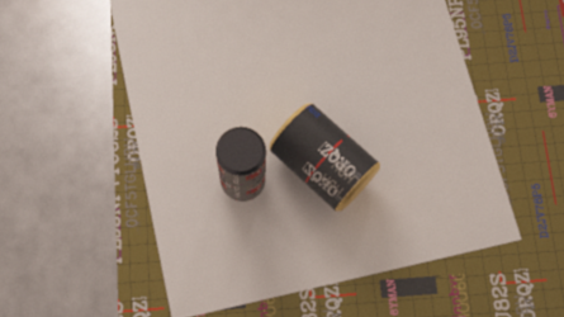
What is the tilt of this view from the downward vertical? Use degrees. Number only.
15
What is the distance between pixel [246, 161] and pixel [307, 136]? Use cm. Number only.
10.0
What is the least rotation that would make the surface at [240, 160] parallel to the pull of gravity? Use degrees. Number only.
90
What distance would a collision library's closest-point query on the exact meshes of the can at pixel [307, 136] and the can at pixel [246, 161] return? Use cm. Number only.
1.4
